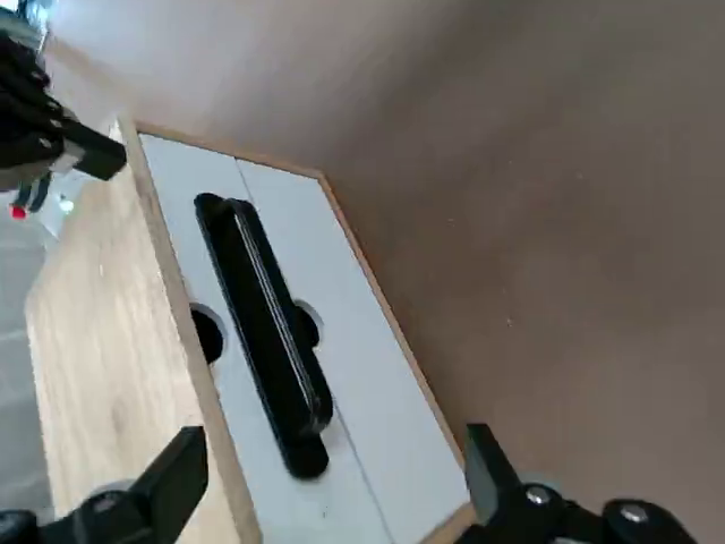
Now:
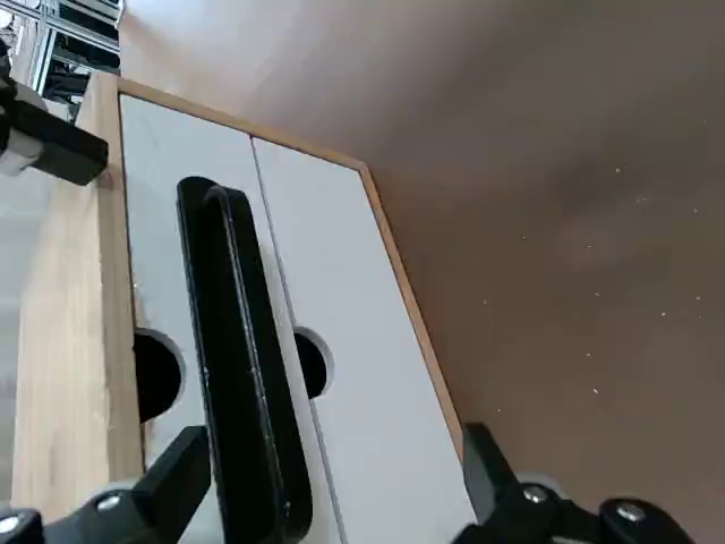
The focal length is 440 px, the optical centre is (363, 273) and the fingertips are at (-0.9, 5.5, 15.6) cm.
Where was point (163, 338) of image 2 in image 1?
[208, 311]
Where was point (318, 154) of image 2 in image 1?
[286, 169]
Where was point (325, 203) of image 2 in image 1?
[298, 207]
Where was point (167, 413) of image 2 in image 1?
[220, 358]
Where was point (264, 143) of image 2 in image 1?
[246, 163]
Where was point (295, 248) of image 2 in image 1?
[283, 244]
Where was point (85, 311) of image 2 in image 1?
[143, 296]
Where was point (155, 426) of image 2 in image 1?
[216, 367]
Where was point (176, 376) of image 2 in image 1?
[220, 337]
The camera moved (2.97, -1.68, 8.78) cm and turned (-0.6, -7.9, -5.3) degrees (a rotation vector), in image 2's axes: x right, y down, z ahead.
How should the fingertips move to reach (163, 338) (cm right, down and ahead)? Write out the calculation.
Same point in image 1: (208, 311)
Lens distortion: small
Corrected for the turn = (208, 311) rotated by (0.6, 7.9, 5.3) degrees = (271, 294)
Disparity in x = 271 - 163 = 108 px
Pixels from centre = 271 - 363 = -92 px
Depth = (focal length * move right - pixels from centre * move ahead) / disparity = (440 * 2.97 - (-92) * 8.78) / 108 = (1306.8 - (-807.76)) / 108 = 2114.56 / 108 = 19.6 cm
Right of the camera = (x - centre x) * depth / focal length = (163 - 363) * 19.6 / 440 = -8.9 cm
Down from the camera = (y - centre y) * depth / focal length = (338 - 273) * 19.6 / 440 = 2.9 cm
Offset = (right, down, depth) - fingertips = (-8.9, 2.9, 19.6) - (-0.9, 5.5, 15.6) = (-8.0, -2.6, 4.0) cm
Between the fingers? no
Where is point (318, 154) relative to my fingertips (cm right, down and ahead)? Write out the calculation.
Same point in image 1: (286, 169)
Lens distortion: small
Corrected for the turn = (286, 169) rotated by (0.6, 7.9, 5.3) degrees = (357, 162)
Disparity in x = 357 - 318 = 39 px
Pixels from centre = 357 - 363 = -6 px
Depth = (focal length * move right - pixels from centre * move ahead) / disparity = (440 * 2.97 - (-6) * 8.78) / 39 = (1306.8 - (-52.68)) / 39 = 1359.48 / 39 = 34.9 cm
Right of the camera = (x - centre x) * depth / focal length = (318 - 363) * 34.9 / 440 = -3.6 cm
Down from the camera = (y - centre y) * depth / focal length = (154 - 273) * 34.9 / 440 = -9.4 cm
Offset = (right, down, depth) - fingertips = (-3.6, -9.4, 34.9) - (-0.9, 5.5, 15.6) = (-2.7, -14.9, 19.3) cm
Between the fingers? no
